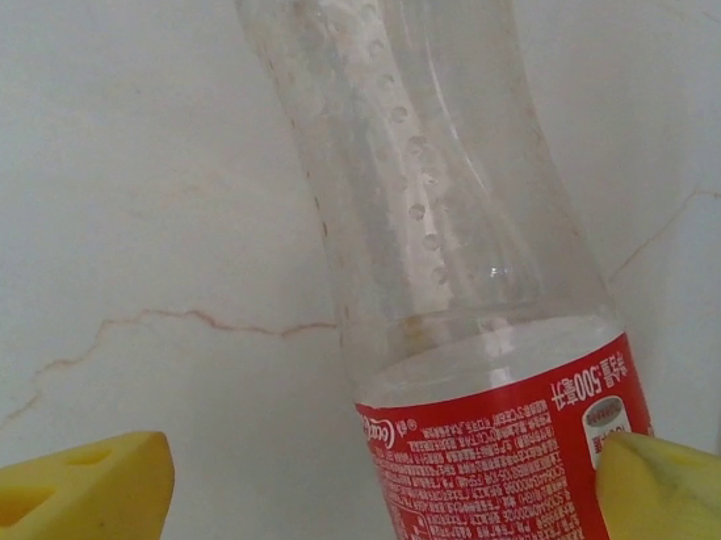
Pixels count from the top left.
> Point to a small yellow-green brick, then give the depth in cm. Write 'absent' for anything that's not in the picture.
absent
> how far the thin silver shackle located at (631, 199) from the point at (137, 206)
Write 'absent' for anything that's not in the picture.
absent
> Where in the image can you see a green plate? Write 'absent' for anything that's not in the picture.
absent
